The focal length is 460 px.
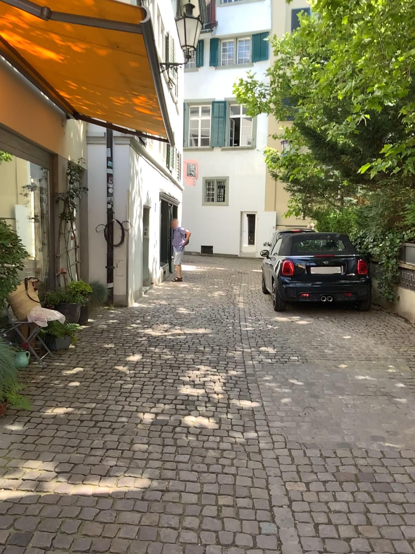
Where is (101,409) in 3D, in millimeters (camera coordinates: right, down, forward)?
(-828, 1035, 3580)

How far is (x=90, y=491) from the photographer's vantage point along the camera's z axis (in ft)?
8.13

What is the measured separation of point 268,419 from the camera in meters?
3.52

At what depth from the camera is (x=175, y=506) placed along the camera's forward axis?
94.2 inches

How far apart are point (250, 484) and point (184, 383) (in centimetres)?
170

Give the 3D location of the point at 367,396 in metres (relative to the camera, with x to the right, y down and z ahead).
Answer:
(1.38, 1.04, 3.99)

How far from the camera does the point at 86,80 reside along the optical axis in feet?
14.9

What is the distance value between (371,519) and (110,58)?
366 centimetres

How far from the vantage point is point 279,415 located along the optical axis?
360 centimetres

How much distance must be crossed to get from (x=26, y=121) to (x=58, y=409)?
309 centimetres

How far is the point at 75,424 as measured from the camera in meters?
3.30

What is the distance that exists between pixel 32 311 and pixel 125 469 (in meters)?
2.19

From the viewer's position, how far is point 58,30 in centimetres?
333

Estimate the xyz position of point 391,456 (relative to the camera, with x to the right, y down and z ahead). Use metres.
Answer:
(1.16, 1.15, 2.94)

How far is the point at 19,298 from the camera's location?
420 cm

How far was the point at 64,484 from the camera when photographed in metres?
2.53

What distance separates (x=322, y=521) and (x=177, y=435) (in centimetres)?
119
